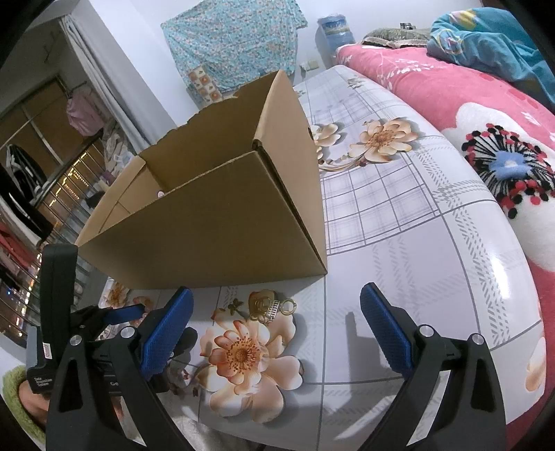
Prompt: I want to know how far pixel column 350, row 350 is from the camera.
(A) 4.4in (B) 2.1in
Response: (A) 4.4in

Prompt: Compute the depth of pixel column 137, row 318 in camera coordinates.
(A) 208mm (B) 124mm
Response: (A) 208mm

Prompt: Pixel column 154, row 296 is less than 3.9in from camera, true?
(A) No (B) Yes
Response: (A) No

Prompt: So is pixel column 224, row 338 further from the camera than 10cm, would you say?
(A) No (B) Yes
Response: (B) Yes

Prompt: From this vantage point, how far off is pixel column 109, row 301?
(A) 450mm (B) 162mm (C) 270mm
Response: (C) 270mm

